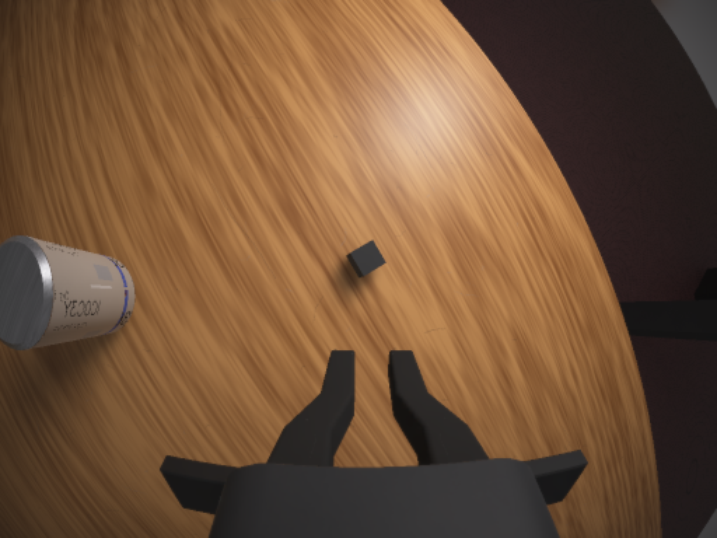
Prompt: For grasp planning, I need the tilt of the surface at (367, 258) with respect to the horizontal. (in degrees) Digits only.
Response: 0

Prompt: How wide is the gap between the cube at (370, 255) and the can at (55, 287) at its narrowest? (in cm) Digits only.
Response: 18.1

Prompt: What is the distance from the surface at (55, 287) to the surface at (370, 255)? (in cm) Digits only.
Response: 21.8

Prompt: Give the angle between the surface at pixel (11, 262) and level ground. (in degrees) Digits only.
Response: 0

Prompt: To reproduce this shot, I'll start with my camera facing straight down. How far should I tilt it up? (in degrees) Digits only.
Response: 12

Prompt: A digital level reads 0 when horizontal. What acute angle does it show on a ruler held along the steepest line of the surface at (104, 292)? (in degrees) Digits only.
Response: 90

